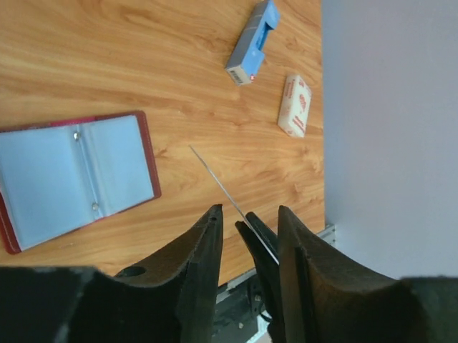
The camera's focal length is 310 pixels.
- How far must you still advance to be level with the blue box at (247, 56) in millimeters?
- Something like 353 millimeters.
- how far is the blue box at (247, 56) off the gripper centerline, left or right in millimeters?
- Best guess: 7 millimeters to the left.
